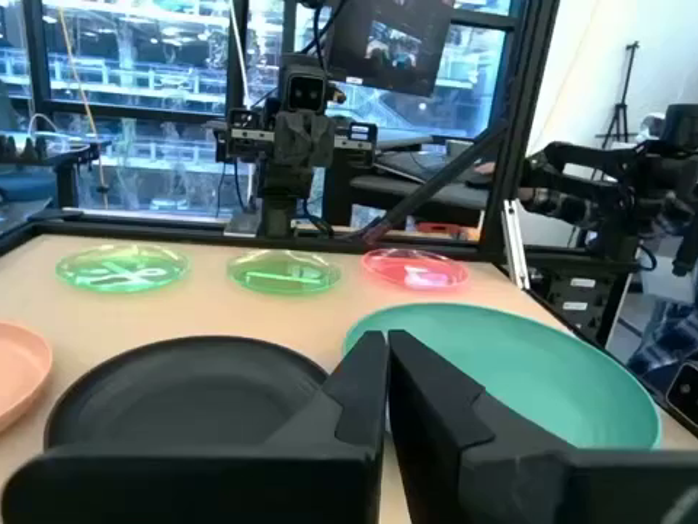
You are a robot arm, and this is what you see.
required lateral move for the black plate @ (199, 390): left
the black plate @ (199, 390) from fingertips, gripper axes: left by 12.5 cm, then down by 17.2 cm, then forward by 23.1 cm
